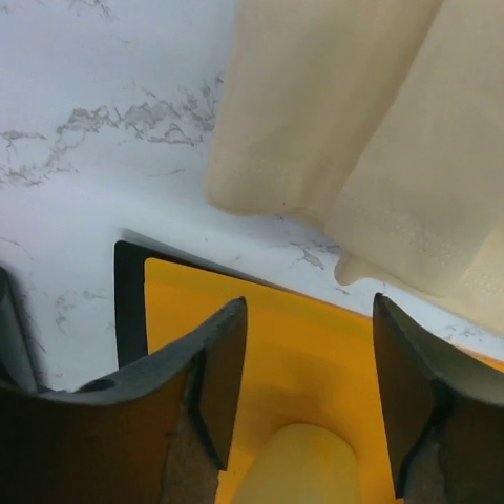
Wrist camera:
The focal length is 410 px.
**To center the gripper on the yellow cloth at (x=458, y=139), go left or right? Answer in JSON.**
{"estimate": "right"}

